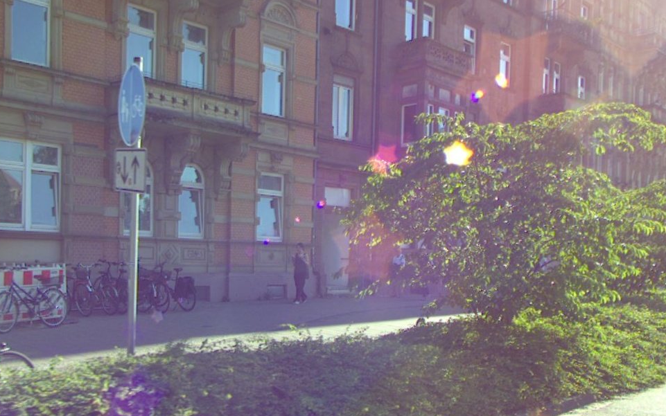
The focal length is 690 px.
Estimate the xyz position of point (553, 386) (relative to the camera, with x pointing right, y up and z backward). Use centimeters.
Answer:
(227, -182, -768)

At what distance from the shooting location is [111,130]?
647 inches

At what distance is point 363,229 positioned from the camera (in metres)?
9.33

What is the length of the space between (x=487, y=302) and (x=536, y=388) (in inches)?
86.3

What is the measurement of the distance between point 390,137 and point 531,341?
17.3 m

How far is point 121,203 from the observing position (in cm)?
1674

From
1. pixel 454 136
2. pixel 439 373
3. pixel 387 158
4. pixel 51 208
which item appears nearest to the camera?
pixel 439 373

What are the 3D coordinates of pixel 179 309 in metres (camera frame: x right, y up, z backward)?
(-3.47, -2.20, -15.15)

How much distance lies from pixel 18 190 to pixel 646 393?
12719mm

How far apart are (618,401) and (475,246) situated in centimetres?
225

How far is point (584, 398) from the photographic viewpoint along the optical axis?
805cm

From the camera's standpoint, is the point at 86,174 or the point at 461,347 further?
the point at 86,174

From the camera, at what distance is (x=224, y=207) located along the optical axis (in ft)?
63.9

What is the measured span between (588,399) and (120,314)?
905cm

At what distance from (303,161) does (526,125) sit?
12.7 meters

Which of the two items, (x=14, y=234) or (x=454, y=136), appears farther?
(x=14, y=234)

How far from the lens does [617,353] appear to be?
9337 millimetres

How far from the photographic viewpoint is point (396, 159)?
10.2 meters

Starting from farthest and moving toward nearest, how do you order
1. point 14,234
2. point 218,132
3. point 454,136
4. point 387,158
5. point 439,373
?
point 218,132 > point 14,234 > point 387,158 > point 454,136 > point 439,373

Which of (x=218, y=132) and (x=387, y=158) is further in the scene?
(x=218, y=132)

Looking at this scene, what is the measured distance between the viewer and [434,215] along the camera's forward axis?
35.8ft

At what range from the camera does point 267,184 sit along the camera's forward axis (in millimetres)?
20927

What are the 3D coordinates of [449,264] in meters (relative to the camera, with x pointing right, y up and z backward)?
(1.49, -0.73, -9.51)
